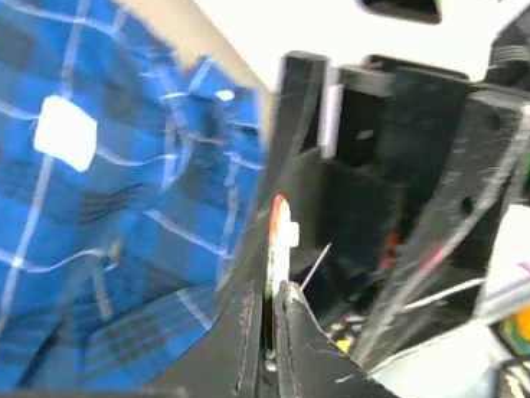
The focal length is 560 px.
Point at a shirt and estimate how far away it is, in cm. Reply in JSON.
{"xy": [25, 193], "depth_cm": 38.9}
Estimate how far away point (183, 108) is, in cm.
55.9
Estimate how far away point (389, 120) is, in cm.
25.6
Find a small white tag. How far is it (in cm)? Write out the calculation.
Location: (66, 131)
Edges: (40, 118), (95, 146)
Apparent size = √((95 − 40)² + (146 − 118)²) = 62 px
True size ≈ 4.6 cm
Distance = focal length × true size / apparent size = 560 × 4.6 / 62 = 41.5 cm
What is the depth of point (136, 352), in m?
0.382
